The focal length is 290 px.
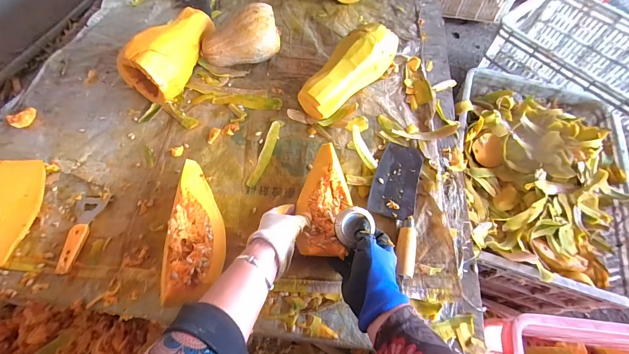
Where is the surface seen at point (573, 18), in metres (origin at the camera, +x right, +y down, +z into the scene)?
(0.856, -0.525, 0.972)

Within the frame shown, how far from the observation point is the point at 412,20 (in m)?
0.81

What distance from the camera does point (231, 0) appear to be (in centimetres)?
85.0

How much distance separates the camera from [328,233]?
465 mm

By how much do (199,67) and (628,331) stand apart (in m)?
0.98

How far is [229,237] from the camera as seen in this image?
51.5 cm

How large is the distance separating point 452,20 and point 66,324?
164.2 cm

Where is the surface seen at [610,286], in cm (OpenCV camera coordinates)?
(57.2, 21.3, 56.9)

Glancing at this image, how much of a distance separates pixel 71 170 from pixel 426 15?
0.94m

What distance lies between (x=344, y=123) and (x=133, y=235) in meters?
0.46

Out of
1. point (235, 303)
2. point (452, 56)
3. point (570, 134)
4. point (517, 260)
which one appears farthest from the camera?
point (452, 56)

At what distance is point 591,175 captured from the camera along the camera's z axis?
0.59 metres

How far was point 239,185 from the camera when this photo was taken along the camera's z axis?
1.877ft

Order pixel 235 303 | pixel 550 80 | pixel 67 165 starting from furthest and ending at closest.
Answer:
pixel 550 80, pixel 67 165, pixel 235 303

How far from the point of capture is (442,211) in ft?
1.79

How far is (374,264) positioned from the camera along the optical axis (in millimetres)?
375

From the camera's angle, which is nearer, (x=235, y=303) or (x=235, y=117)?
(x=235, y=303)

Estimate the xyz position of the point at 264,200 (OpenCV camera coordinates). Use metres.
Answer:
(-0.095, 0.045, 0.556)

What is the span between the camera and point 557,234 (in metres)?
0.57

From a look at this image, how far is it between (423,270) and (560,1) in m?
1.07

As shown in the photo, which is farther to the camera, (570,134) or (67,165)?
(570,134)

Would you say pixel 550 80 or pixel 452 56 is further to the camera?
pixel 452 56

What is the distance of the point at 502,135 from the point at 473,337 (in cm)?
43.6
